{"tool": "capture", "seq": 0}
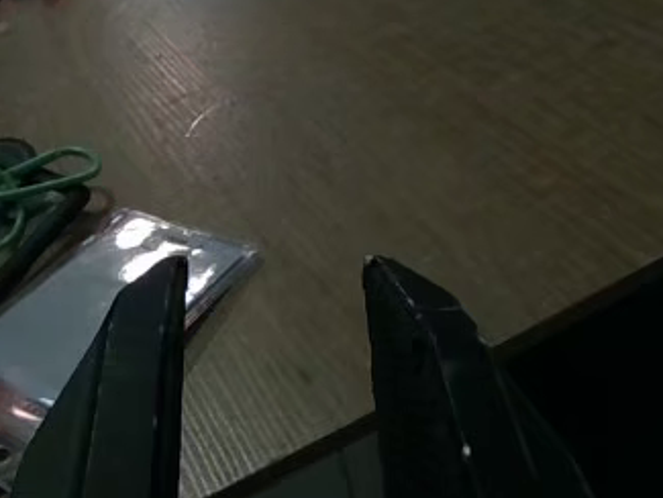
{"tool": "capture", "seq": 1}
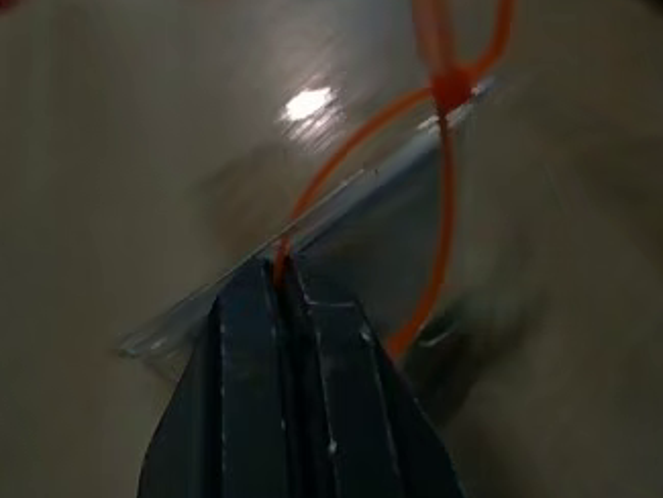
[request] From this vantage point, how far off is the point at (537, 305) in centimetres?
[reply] 23.7
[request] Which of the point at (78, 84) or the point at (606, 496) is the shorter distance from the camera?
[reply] point at (606, 496)
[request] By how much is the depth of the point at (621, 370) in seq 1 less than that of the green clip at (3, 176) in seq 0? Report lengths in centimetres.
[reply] 8.0
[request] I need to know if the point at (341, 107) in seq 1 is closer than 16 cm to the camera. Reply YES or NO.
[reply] NO.
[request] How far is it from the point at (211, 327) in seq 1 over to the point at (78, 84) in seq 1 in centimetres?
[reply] 31.3
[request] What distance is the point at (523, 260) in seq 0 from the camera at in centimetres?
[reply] 25.8
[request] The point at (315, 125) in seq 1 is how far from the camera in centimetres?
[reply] 31.6
